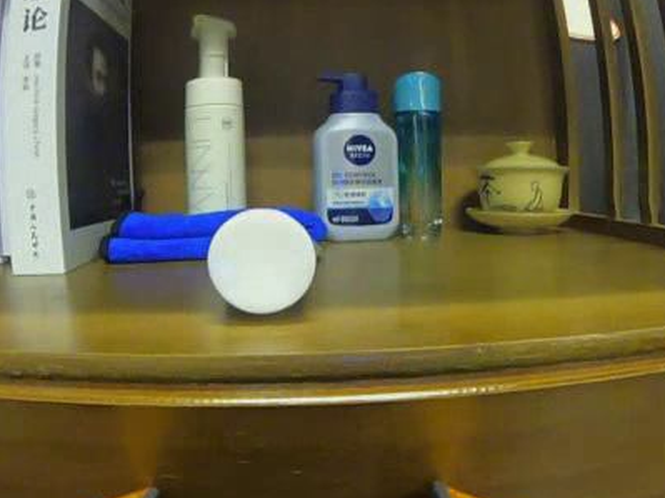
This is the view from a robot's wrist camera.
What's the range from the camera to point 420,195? Roughly 0.401 m.
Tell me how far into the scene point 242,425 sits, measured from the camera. Close to 0.123 m.
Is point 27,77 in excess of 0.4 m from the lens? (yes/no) No.
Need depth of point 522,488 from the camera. The depth is 0.132 m.
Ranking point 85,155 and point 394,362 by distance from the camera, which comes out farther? Point 85,155 is farther.
